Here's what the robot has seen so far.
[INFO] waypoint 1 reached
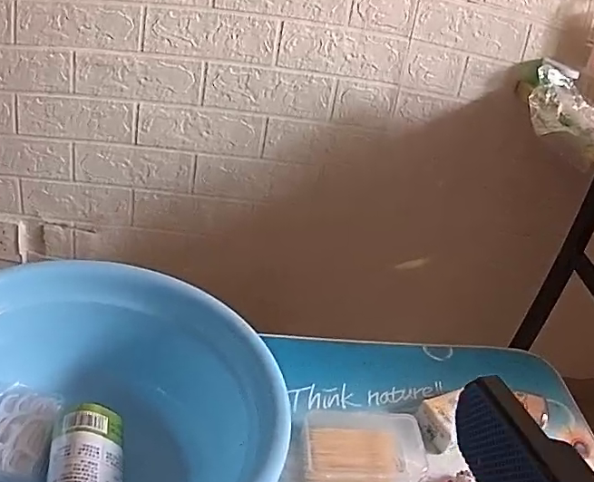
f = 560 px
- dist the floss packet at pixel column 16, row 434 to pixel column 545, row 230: 38.0 inches
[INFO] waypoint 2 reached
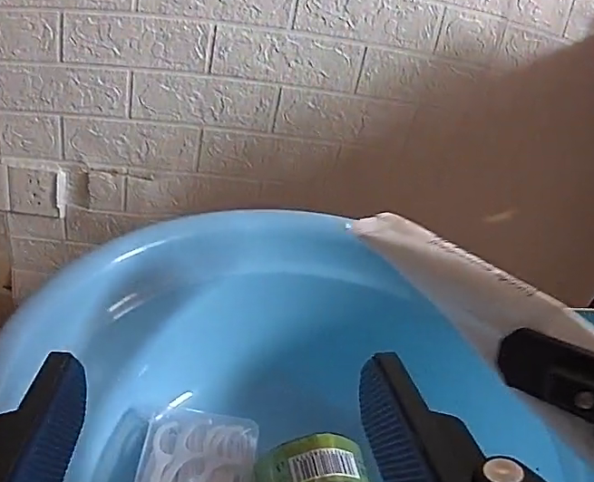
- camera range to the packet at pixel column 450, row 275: 7.1 inches
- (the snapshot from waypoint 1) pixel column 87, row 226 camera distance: 35.7 inches
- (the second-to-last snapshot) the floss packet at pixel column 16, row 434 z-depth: 13.1 inches
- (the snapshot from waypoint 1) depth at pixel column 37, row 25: 28.0 inches
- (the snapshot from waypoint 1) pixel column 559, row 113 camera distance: 25.9 inches
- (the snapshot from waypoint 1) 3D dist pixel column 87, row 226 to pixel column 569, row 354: 44.0 inches
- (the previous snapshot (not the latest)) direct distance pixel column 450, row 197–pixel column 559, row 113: 12.3 inches
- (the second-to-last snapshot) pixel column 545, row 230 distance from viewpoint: 39.7 inches
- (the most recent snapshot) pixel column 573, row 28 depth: 27.9 inches
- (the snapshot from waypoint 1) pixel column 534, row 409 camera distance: 18.1 inches
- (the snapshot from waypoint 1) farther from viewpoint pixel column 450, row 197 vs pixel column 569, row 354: pixel column 569, row 354
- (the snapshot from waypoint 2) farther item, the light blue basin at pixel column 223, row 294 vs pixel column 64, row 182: pixel column 64, row 182
